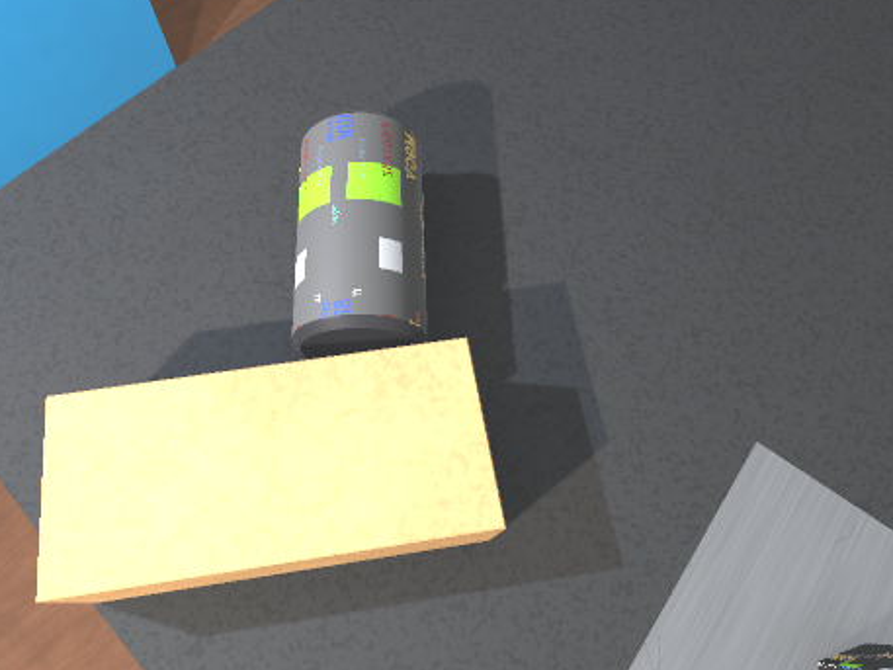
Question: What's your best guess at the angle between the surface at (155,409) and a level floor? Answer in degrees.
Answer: 0

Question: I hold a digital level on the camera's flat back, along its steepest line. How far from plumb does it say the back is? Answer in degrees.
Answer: 68

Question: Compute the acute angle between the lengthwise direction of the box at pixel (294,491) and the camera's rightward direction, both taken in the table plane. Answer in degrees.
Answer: 10

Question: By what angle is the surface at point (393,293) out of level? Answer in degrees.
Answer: 31

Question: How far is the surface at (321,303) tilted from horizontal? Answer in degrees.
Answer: 31

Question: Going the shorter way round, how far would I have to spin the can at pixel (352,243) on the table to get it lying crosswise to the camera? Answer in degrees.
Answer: 88

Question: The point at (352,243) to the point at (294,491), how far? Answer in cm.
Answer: 12

